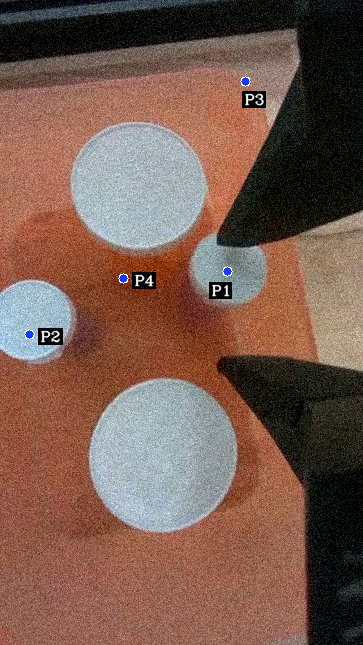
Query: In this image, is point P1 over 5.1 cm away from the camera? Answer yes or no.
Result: yes
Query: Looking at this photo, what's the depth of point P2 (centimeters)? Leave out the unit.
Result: 10.3
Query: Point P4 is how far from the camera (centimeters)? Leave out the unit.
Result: 17.0
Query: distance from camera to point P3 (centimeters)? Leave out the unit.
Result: 18.7
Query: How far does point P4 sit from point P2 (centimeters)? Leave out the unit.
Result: 7.4
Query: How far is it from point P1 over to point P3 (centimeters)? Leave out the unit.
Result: 14.7
